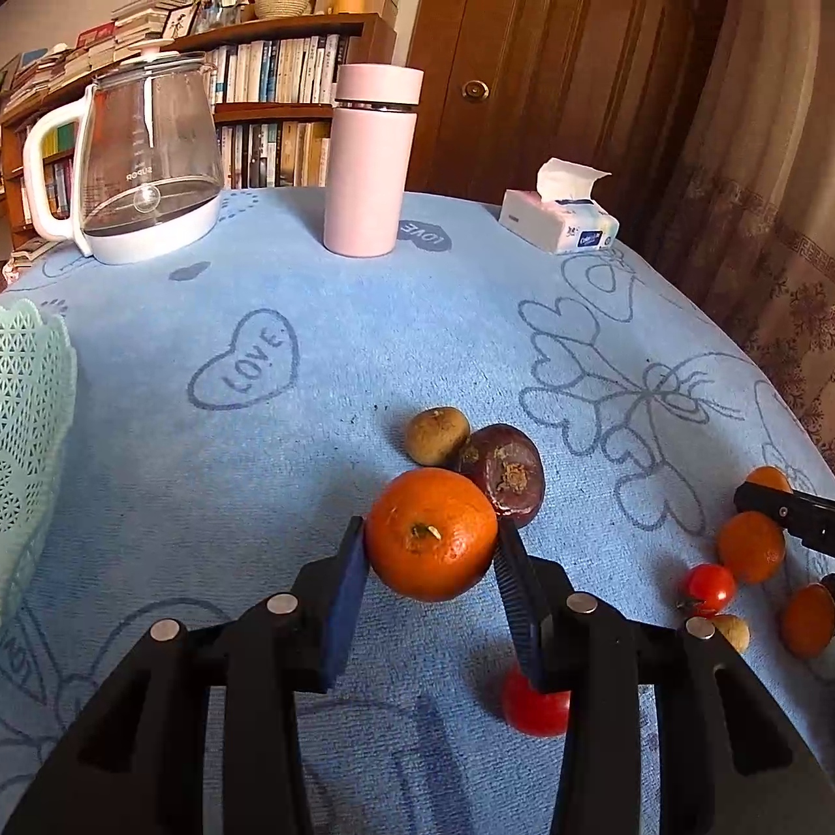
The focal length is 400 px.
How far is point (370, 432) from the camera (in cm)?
18.2
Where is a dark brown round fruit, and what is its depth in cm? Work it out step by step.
Position in the image: (499, 457)
Edges: (474, 432), (540, 505)
Span in pixels = √((540 - 474)² + (505 - 432)²) = 98 px
True span ≈ 4.0 cm
Distance = focal length × true span / span in pixels = 400 × 4.0 / 98 = 16.3 cm
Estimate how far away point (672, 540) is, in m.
0.167
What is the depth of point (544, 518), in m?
0.167
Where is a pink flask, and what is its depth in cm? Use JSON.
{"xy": [376, 98], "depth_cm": 20.8}
